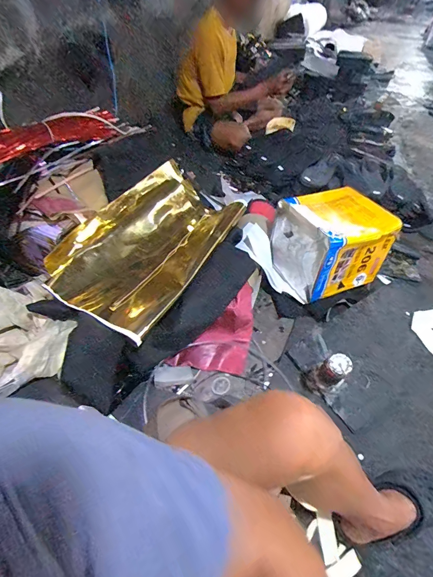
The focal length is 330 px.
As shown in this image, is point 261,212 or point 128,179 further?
point 261,212

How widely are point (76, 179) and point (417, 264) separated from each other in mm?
1141

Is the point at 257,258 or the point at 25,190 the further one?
the point at 257,258

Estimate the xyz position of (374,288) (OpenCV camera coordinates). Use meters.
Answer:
(0.495, 0.001, 1.023)

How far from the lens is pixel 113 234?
89.3cm

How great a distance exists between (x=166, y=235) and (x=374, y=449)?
29.95 inches

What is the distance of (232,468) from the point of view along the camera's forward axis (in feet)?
1.191

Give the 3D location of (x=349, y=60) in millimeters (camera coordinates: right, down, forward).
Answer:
(885, -1521, 2176)

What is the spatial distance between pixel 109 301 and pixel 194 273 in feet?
0.728

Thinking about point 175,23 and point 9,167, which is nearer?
point 9,167

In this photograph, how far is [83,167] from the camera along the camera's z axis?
908 millimetres

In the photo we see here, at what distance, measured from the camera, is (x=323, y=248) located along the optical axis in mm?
858

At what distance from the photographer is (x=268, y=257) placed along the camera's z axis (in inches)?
40.56

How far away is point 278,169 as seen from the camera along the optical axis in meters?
1.357

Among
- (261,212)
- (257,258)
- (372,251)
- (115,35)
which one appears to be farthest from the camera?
(261,212)

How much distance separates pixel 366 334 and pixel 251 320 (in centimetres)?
32.6

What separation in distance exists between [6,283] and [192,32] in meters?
1.028

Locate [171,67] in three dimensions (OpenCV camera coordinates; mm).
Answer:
(-166, -815, 1204)

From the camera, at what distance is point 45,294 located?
898 mm

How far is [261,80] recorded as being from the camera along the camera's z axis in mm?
1740

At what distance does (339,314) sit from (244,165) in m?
0.772

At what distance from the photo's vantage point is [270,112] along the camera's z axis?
5.927 feet

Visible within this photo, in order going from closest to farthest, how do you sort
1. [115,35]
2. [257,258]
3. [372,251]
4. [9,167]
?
1. [115,35]
2. [9,167]
3. [372,251]
4. [257,258]
